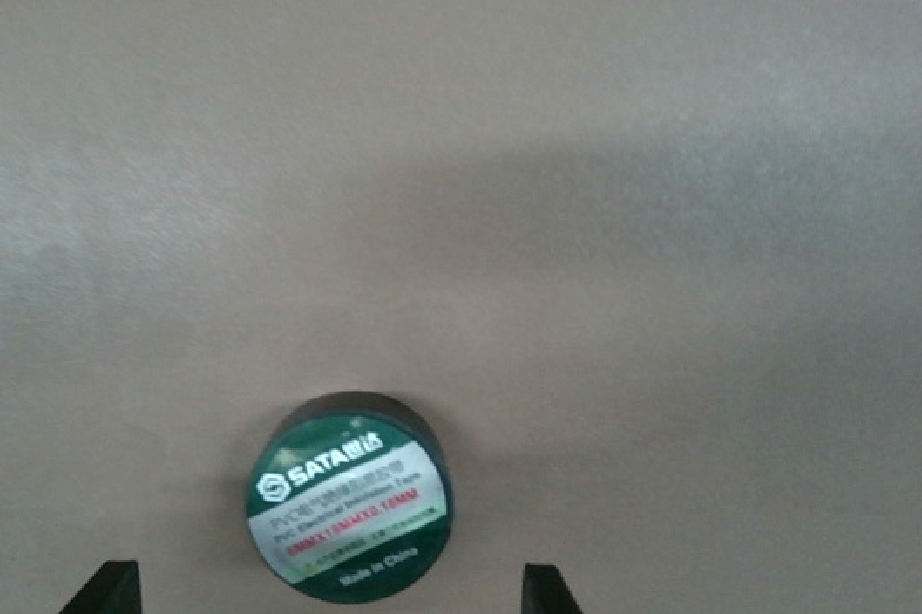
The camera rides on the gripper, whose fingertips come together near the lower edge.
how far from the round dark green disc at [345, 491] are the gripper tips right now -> ~3 centimeters
